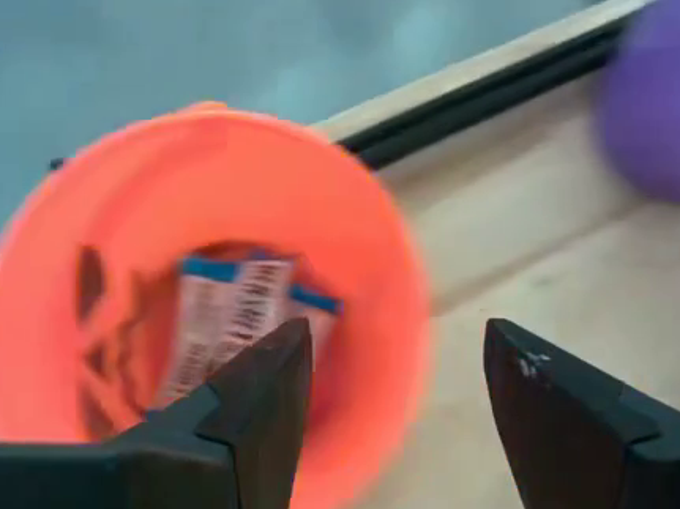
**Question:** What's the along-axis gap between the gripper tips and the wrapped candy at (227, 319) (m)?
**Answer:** Looks like 0.138 m.

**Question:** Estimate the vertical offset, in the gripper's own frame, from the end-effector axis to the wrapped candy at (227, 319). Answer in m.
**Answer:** You'd move 0.064 m down.

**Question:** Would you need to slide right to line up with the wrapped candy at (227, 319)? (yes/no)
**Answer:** No

